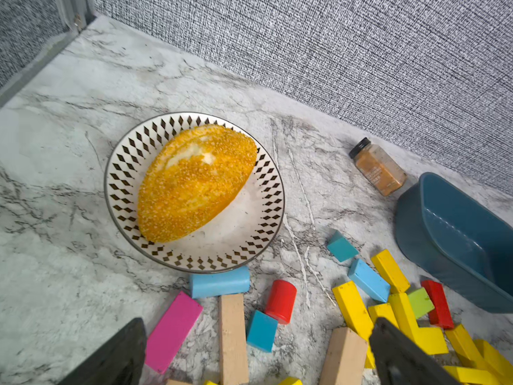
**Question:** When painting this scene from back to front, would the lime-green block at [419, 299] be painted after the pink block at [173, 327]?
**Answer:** no

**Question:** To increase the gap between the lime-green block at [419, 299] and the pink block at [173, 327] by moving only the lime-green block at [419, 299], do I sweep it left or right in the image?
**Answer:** right

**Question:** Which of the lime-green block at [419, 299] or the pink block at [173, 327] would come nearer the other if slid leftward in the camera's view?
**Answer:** the lime-green block

